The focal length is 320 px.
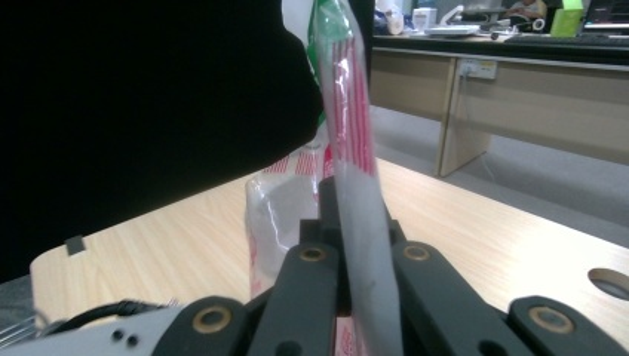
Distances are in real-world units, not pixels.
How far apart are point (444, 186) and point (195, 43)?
0.69 m

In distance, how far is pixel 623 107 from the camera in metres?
1.29

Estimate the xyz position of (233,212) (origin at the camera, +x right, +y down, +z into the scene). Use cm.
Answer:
(-13.2, 5.8, 53.3)

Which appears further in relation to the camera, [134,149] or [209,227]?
[134,149]

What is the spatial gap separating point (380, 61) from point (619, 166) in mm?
1639

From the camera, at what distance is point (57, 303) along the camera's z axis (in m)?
0.38

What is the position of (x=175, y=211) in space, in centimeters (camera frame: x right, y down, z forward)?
(-23.3, 5.7, 54.3)

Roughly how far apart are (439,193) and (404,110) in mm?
1548

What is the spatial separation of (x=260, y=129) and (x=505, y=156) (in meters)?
1.92

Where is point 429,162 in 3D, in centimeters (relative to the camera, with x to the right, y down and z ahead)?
(75.1, -10.0, 209.5)

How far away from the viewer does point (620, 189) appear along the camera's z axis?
5.877 ft

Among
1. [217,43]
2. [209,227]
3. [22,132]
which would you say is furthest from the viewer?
[217,43]

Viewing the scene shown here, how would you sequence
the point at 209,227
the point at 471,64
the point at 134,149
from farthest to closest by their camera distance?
the point at 471,64 → the point at 134,149 → the point at 209,227

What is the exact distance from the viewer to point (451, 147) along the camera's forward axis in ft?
6.24

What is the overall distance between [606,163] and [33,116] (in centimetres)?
282.3

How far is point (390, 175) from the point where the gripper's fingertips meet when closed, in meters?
0.53

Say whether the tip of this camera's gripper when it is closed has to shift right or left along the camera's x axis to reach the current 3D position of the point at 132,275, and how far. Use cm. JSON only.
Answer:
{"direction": "left", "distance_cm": 24.3}

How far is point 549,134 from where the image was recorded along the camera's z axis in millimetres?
1515

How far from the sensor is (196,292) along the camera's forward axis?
1.256 feet

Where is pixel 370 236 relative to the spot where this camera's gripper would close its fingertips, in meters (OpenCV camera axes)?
(0.004, 0.006, -0.041)

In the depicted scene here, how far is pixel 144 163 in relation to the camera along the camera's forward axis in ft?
2.71

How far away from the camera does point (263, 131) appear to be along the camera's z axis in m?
1.04

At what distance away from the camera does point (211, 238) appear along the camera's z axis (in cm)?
47.5

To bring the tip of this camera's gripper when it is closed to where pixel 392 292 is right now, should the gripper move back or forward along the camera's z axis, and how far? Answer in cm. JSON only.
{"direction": "back", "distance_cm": 4.4}

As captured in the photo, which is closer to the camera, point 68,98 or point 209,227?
point 209,227

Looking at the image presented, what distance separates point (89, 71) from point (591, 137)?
184.5cm
